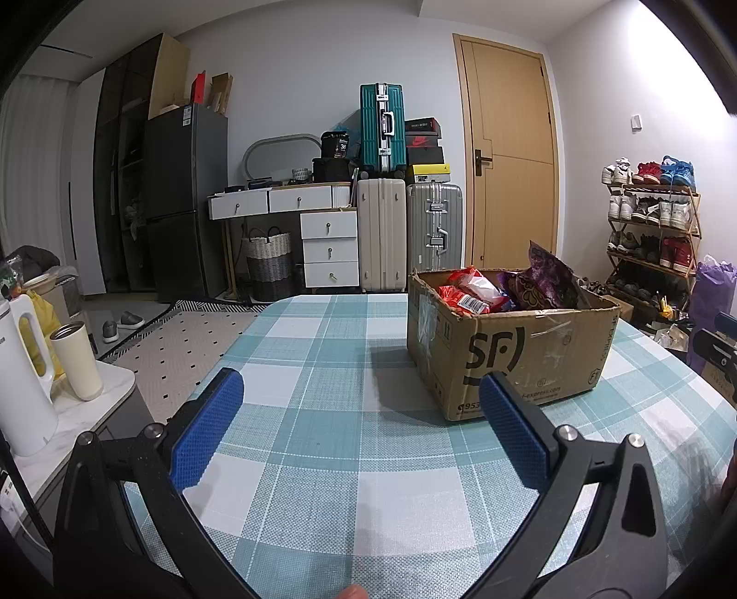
What's the camera depth reading for point column 352, row 138 (cm)? A rough figure will do.
Roughly 204 centimeters
Give me the depth of the box located at column 521, row 360. Report lengths in cm. A rough figure will do.
Roughly 23 centimeters
Tell me if the table located at column 323, row 350 is beyond 50 centimeters from the camera. (Y/N)
N
Checking: how far is the box located at column 521, row 360 from the table located at column 323, row 350 (cm)? A rough figure will do.
Roughly 27 centimeters
depth from camera for the purple bag located at column 548, row 281
Report lengths in cm. A rough figure will do.
Roughly 30 centimeters
Quick one: depth of point column 140, row 304 (cm)? A rough figure will do.
Roughly 187 centimeters
Give me the range from the camera to point column 145, row 139. Report lengths in cm. A rough figure will do.
Roughly 155 centimeters
